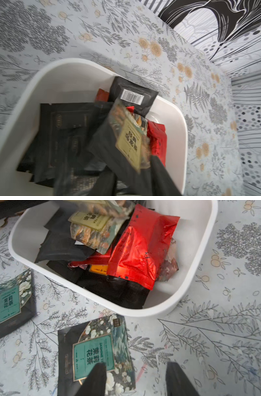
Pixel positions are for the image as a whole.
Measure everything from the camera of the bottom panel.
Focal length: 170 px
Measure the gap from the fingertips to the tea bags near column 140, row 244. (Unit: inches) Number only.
4.2
